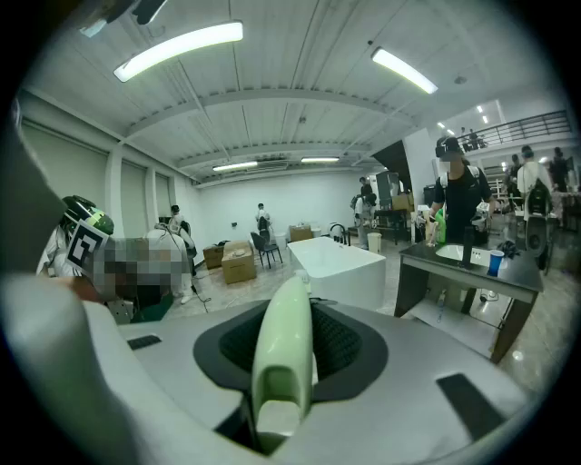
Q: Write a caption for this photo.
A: A fisheye view of a bright, white-walled indoor space with several people, cardboard boxes and a dark table at the right.
Q: Which would the camera see as farther away: the white freestanding bathtub seen at (336, 263) or the point at (344, 209)?
A: the point at (344, 209)
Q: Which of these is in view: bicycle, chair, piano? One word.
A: Chair
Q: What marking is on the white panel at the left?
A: It has a black square marker with a white shape inside.
